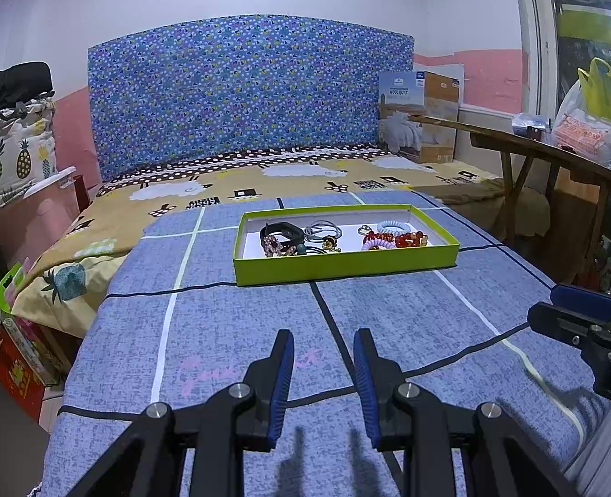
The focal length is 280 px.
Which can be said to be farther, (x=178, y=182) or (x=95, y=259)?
(x=178, y=182)

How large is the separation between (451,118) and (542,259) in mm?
899

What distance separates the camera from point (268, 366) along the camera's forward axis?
90mm

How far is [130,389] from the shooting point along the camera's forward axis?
0.17 m

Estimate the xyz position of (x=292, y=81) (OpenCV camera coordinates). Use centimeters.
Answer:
(-8.6, -92.9, 134.9)

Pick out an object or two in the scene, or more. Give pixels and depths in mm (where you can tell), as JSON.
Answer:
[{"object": "black band", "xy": [284, 233]}, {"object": "lilac coil", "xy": [379, 243]}, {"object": "shallow lime-green tray", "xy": [345, 267], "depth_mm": 306}, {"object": "wooden folding table", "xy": [552, 153]}, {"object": "pale blue coil ring", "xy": [392, 224]}]

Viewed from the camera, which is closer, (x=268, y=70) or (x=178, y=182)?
(x=178, y=182)

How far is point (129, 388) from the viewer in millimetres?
172

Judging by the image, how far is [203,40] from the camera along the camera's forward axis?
109.0 cm

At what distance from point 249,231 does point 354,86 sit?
144.5 cm

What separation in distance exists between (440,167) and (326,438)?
1.41 meters

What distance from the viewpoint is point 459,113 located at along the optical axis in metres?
1.33

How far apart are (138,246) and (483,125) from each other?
5.371 ft

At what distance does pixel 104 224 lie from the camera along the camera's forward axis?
66.6 cm

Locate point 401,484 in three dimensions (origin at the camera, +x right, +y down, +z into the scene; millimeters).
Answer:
(54, 137, 111)

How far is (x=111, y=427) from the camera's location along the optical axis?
135 mm

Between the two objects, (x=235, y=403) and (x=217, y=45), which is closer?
(x=235, y=403)

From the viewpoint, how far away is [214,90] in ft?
4.10
